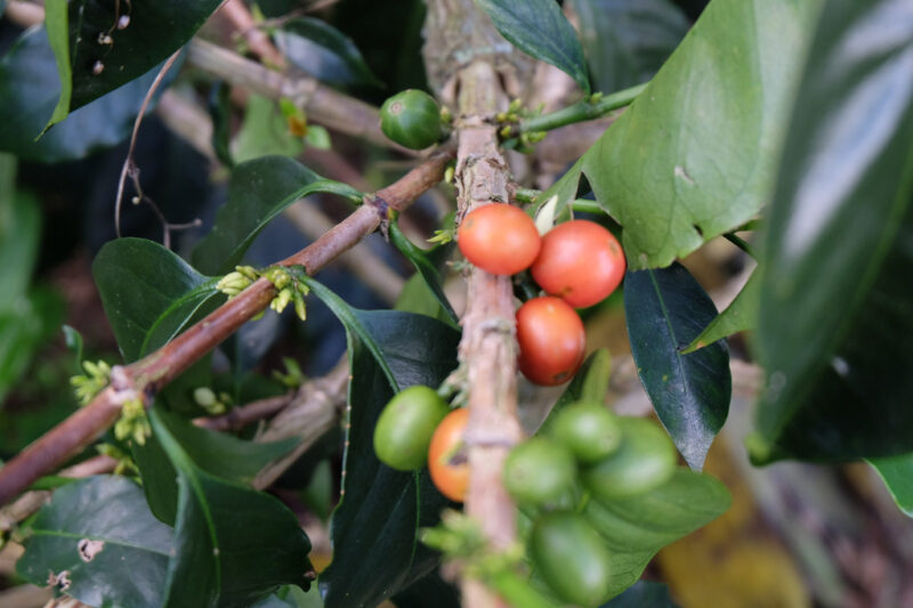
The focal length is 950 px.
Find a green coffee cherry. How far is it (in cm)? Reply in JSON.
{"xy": [571, 558], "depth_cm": 12.7}
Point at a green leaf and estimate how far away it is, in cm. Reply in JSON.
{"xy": [370, 481], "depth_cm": 17.9}
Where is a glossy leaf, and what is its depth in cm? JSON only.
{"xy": [668, 366], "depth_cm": 20.0}
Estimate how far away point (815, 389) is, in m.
0.135
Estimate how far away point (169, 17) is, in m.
0.185
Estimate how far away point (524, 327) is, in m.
0.159
